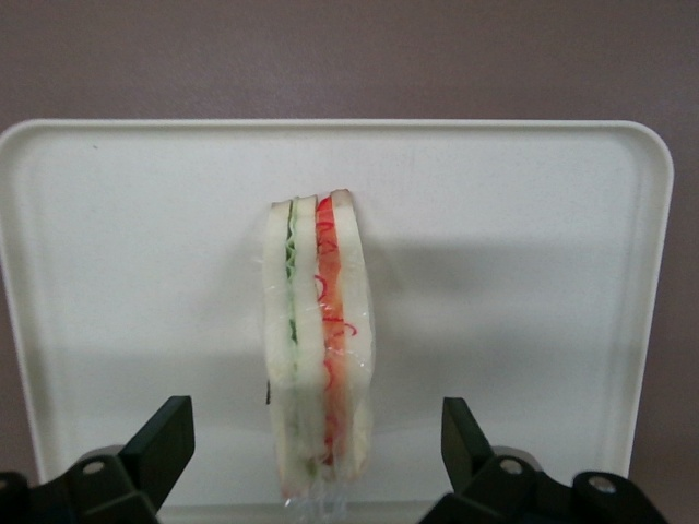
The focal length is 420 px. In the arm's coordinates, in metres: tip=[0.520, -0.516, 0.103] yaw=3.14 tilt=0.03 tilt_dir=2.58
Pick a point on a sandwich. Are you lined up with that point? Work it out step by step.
Sandwich: at (320, 340)
Going straight down, the gripper lands at: (322, 386)
Error right in the picture ~ -0.001 m
Error up in the picture ~ 0.017 m
Picture right, in the arm's axes = (cos(yaw), sin(yaw)) = (cos(3.14), sin(3.14)) = (-1.000, 0.002)
Picture up, in the arm's axes = (-sin(yaw), cos(yaw)) = (-0.002, -1.000)
Move = error right * picture right + error up * picture up = -0.001 * (-1.000, 0.002) + 0.017 * (-0.002, -1.000) = (0.001, -0.017) m
Goal = tip + move = (0.520, -0.516) + (0.001, -0.017) = (0.521, -0.533) m
Length of the move = sqrt(0.001**2 + (-0.017)**2) = 0.017 m
Lined up (within 0.02 m)? 0.017 < 0.02, so yes
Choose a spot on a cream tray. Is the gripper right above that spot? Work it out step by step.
Cream tray: at (524, 274)
Going straight down, the gripper lands at: (322, 386)
Error right in the picture ~ 0.120 m
Error up in the picture ~ 0.029 m
Picture right, in the arm's axes = (cos(yaw), sin(yaw)) = (cos(3.14), sin(3.14)) = (-1.000, 0.002)
Picture up, in the arm's axes = (-sin(yaw), cos(yaw)) = (-0.002, -1.000)
Move = error right * picture right + error up * picture up = 0.120 * (-1.000, 0.002) + 0.029 * (-0.002, -1.000) = (-0.120, -0.029) m
Goal = tip + move = (0.520, -0.516) + (-0.120, -0.029) = (0.400, -0.545) m
Length of the move = sqrt((-0.120)**2 + (-0.029)**2) = 0.123 m
Lined up (within 0.02 m)? 0.123 >= 0.02, so no
